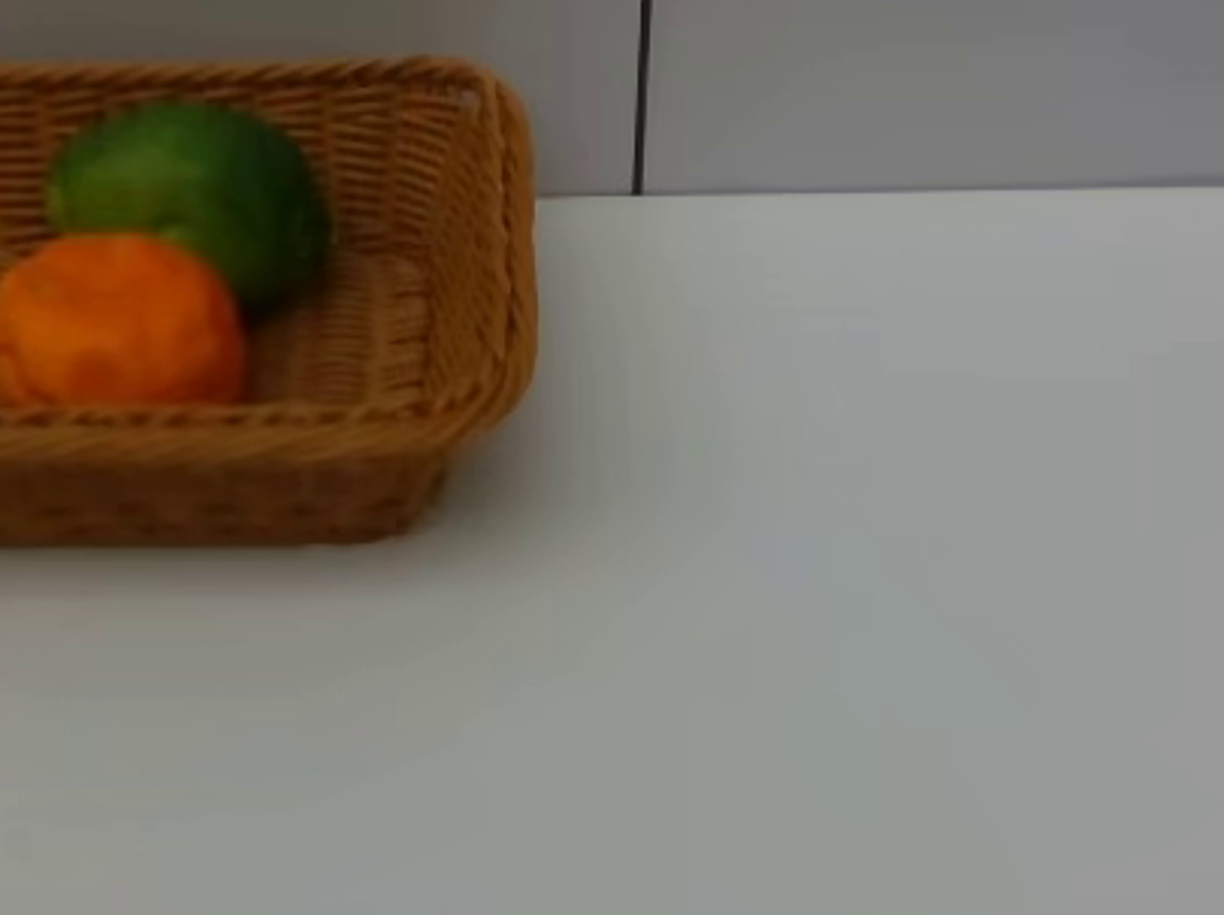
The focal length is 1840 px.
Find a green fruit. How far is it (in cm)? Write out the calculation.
Pixel: (207, 179)
Endpoints: (74, 139), (331, 244)
Size in the image = √((331 − 74)² + (244 − 139)²) = 278 px
Real size ≈ 9.0 cm
Depth = focal length × real size ÷ size in the image = 1840 × 9.0 ÷ 278 = 59.6 cm
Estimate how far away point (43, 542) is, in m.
0.554
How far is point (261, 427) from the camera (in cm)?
50.0
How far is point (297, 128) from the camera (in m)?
0.639
